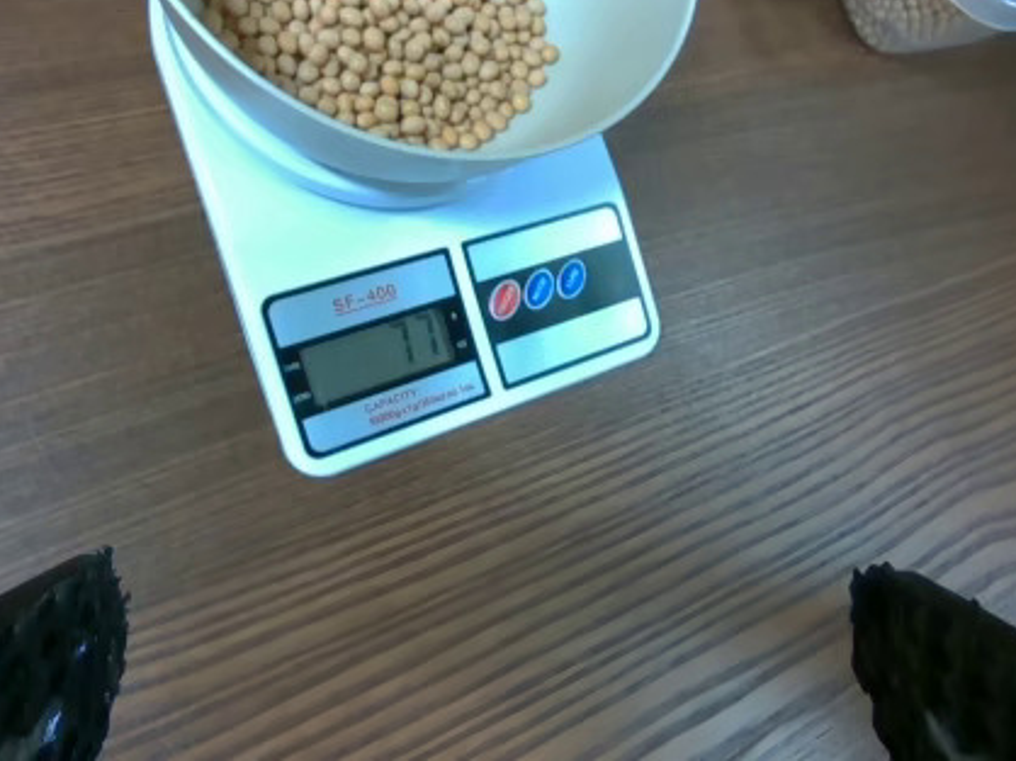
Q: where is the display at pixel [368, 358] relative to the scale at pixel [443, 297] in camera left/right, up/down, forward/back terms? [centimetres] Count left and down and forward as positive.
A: [2.5, 2.1, -1.1]
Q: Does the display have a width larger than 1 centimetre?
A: Yes
